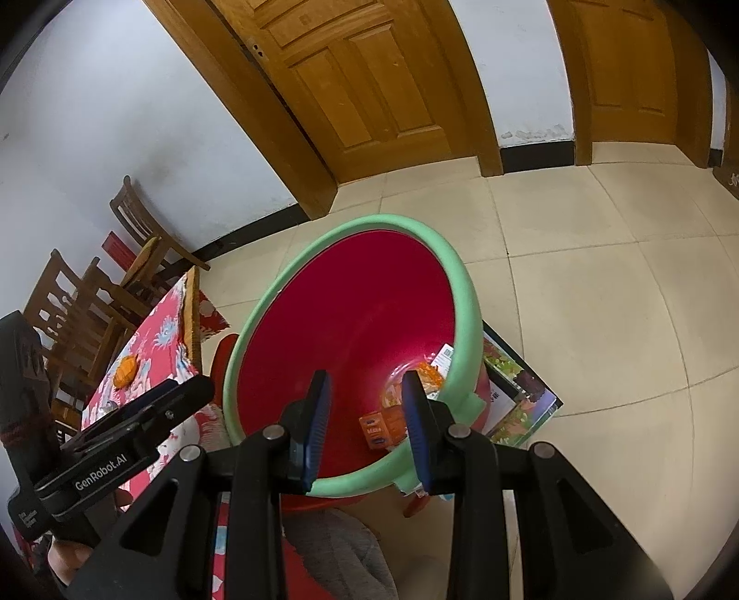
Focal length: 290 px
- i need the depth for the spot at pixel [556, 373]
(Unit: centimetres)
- 57.5cm
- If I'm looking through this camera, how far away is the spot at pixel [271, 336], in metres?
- 0.315m
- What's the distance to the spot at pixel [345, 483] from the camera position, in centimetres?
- 15.2cm
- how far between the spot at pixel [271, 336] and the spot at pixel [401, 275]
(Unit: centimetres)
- 16.2cm
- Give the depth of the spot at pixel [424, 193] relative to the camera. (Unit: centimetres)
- 117.3cm
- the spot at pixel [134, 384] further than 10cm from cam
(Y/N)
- Y
